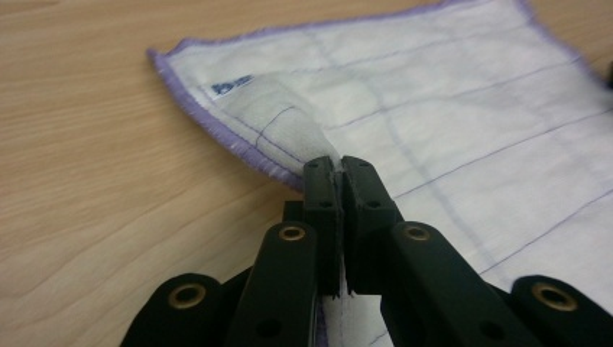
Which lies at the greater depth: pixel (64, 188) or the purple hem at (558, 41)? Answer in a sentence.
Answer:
Between pixel (64, 188) and the purple hem at (558, 41), the object deeper in the scene is the purple hem at (558, 41).
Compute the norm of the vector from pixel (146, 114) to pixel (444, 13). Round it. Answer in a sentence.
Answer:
Between pixel (146, 114) and pixel (444, 13), the distance is 9 inches.
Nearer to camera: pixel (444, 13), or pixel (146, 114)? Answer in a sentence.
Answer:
Between pixel (444, 13) and pixel (146, 114), the one more in the foreground is pixel (146, 114).
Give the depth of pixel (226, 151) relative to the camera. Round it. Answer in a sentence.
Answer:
The distance from the camera to pixel (226, 151) comes out to 5 inches.
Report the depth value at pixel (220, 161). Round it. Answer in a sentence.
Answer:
The distance from the camera to pixel (220, 161) comes out to 5 inches.
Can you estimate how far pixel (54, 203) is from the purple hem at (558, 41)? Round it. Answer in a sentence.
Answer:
Between the purple hem at (558, 41) and pixel (54, 203), the distance is 14 inches.
